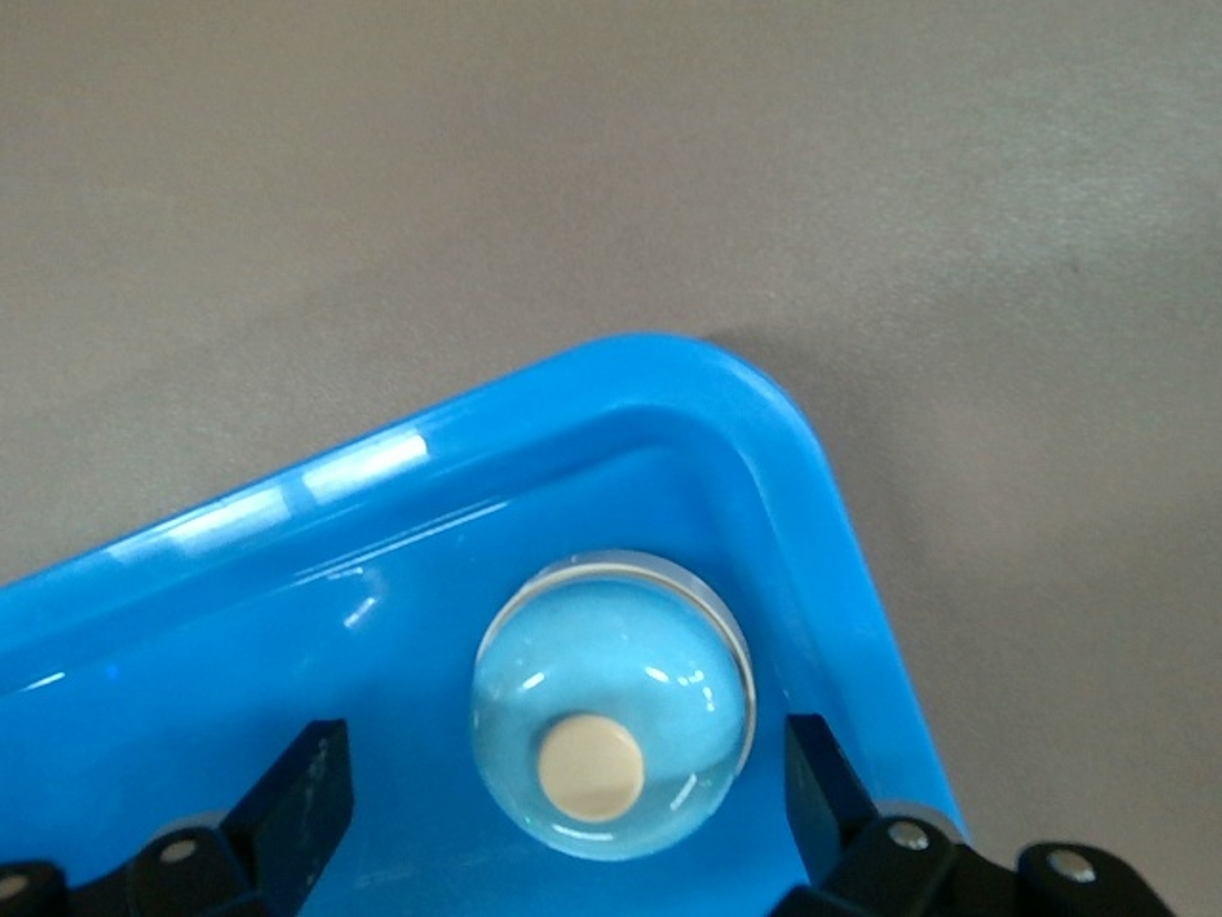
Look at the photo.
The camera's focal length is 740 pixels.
Operator: Tell me the width of the bell seen at 611,728 in the real world. Tell me briefly.
Robot: Just about 0.060 metres.
Operator: I'd like the distance from the camera to the bell seen at 611,728. Answer in a sentence.
Robot: The camera is 0.138 metres from the bell seen at 611,728.
